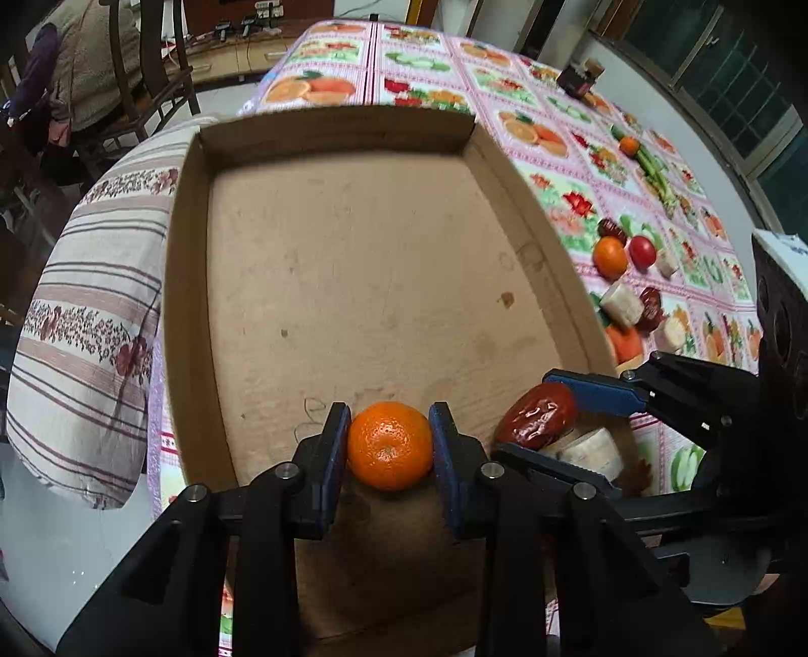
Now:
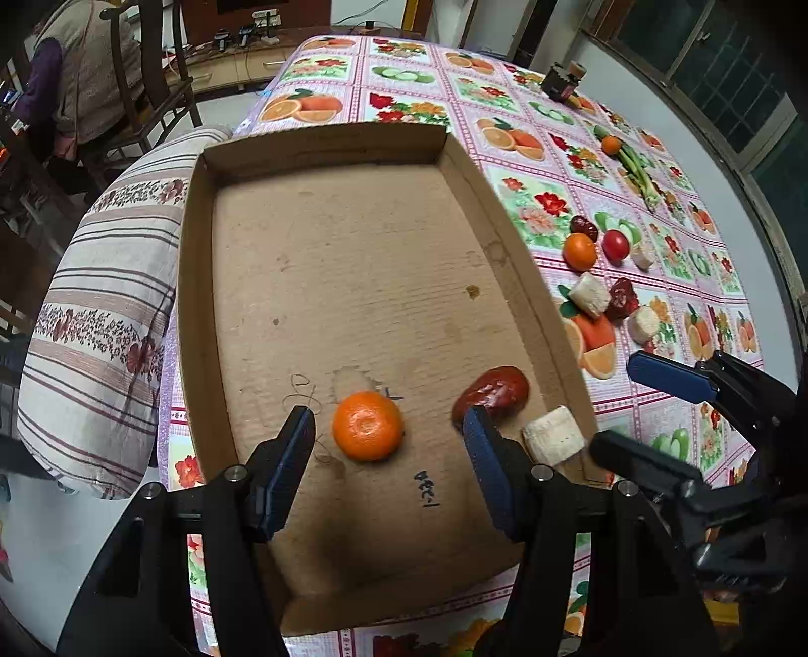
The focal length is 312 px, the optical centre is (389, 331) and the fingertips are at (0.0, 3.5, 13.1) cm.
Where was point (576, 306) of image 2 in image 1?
[608, 315]
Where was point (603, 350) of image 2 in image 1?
[632, 363]
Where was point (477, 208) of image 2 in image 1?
[508, 206]
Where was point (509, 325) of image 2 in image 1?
[545, 339]
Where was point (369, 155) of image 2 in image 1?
[387, 142]
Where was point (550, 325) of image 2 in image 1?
[591, 340]
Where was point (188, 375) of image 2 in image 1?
[176, 397]
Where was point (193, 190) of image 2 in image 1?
[186, 172]
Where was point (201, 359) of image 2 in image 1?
[193, 377]
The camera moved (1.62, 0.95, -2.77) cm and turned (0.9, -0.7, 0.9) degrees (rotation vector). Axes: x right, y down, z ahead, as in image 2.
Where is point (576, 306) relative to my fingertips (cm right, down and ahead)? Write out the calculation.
Match in image 1: (608, 315)
Lens distortion: too large to triangulate
Depth: about 22.6 cm
Right of the camera: about 15.7 cm
Down from the camera: about -2.1 cm
Offset = (right, down, depth) - fingertips = (15.7, -2.1, 22.6) - (0.0, 3.5, 13.1) = (15.7, -5.6, 9.5) cm
Between the fingers? no
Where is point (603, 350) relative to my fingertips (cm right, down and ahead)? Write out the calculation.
Match in image 1: (632, 363)
Lens distortion: too large to triangulate
Depth: about 21.5 cm
Right of the camera: about 17.9 cm
Down from the camera: about 1.6 cm
Offset = (right, down, depth) - fingertips = (17.9, 1.6, 21.5) - (0.0, 3.5, 13.1) = (17.9, -1.9, 8.4) cm
Between the fingers? no
